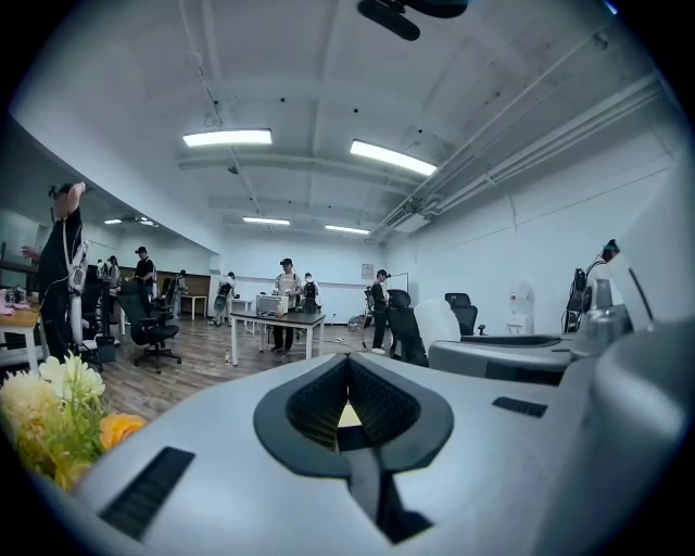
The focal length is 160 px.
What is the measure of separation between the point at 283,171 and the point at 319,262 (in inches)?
122.46

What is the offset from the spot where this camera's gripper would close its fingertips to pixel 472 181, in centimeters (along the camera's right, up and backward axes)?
(186.3, 146.4, -180.0)

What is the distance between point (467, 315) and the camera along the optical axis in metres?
1.613

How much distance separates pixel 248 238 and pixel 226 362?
4.139 metres

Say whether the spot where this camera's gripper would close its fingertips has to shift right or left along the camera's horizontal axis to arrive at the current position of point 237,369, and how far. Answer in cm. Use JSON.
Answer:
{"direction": "left", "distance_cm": 144.3}

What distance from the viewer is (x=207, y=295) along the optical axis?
14.349ft

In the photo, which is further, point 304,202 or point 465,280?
point 304,202

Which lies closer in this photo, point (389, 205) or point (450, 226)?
point (450, 226)

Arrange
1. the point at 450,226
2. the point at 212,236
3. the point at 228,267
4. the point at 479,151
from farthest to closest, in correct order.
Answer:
the point at 228,267 > the point at 212,236 > the point at 450,226 > the point at 479,151

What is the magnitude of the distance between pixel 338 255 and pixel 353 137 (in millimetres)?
3668

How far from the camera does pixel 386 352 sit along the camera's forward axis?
2.884m

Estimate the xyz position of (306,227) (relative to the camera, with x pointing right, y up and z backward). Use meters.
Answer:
(-1.279, 1.523, -4.954)

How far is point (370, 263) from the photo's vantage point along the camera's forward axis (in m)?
5.764

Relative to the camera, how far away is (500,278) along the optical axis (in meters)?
2.016

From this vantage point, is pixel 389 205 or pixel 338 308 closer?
pixel 389 205

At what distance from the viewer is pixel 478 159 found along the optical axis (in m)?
2.086

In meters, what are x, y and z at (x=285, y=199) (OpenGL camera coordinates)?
(-1.579, 1.943, -3.790)

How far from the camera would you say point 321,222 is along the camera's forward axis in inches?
188.81

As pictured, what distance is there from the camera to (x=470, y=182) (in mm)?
1960

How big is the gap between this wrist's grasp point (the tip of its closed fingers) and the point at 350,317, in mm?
5588

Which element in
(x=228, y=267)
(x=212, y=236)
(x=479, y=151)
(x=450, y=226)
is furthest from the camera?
(x=228, y=267)

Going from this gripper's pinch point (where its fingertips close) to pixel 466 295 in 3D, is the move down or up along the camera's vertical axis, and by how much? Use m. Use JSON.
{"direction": "down", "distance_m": 0.177}

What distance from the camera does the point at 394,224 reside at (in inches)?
152.95

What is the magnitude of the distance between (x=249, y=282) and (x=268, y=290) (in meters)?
0.686

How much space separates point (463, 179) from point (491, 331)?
2.742 metres

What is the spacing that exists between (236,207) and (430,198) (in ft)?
15.067

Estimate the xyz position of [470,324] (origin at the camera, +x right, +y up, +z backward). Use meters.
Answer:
(1.407, -0.552, -1.588)
